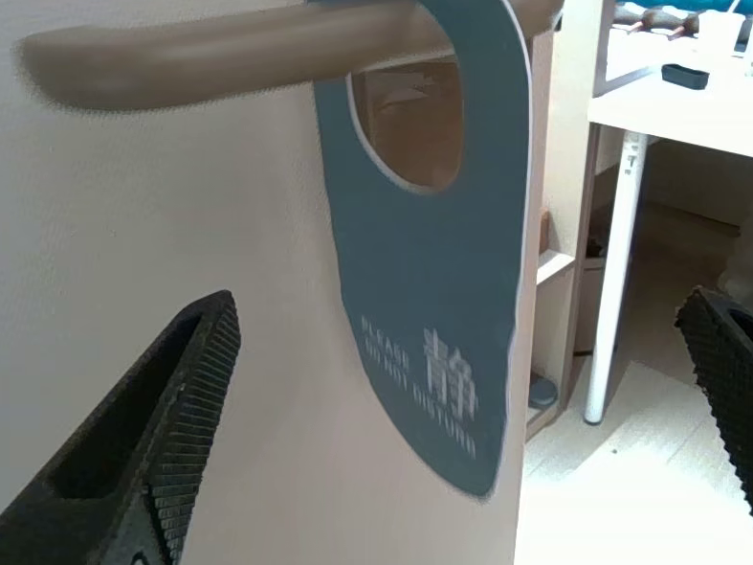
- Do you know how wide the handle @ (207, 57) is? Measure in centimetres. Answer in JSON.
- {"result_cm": 1.7}
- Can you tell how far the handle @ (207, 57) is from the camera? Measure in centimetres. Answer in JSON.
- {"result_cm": 13.0}
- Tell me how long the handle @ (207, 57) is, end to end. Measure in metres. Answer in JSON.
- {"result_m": 0.091}
